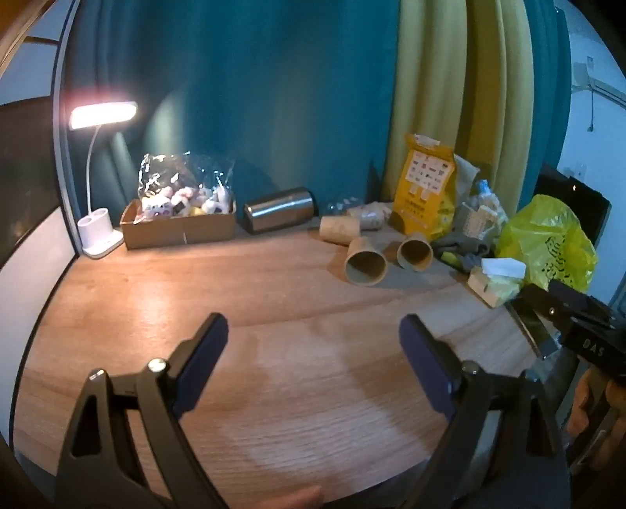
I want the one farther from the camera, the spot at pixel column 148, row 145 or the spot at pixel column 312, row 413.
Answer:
The spot at pixel column 148, row 145
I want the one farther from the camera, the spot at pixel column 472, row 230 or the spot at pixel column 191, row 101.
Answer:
The spot at pixel column 472, row 230
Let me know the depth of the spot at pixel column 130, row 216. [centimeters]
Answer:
42.5cm
